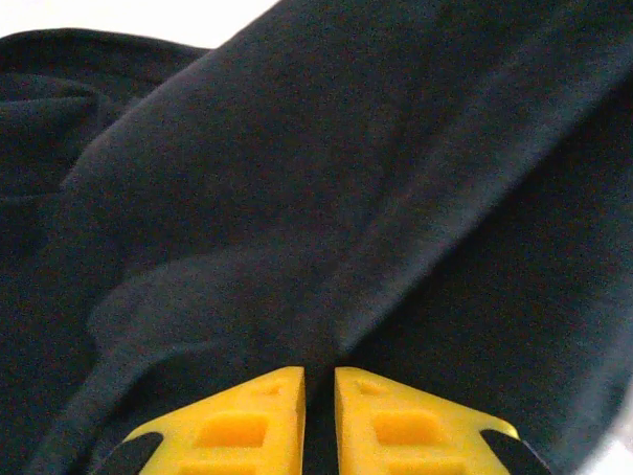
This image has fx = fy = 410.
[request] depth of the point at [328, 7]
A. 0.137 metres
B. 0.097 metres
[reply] B
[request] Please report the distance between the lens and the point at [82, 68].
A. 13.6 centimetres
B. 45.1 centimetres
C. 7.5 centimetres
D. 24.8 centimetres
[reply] D
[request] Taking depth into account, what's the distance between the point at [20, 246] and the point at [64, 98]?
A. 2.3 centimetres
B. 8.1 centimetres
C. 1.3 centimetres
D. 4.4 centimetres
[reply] B
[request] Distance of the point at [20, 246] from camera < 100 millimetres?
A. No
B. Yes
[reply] A
